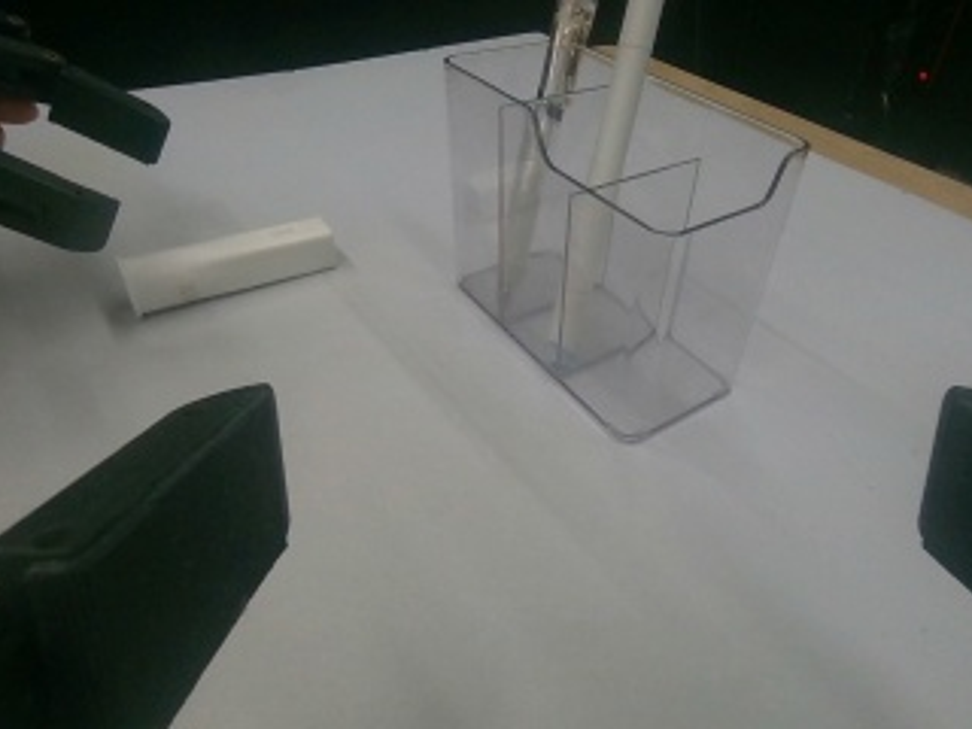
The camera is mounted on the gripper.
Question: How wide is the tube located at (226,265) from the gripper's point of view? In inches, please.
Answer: 0.8 in

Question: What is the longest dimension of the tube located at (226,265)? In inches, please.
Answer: 3.5 in

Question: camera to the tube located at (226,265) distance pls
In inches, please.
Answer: 11.3 in

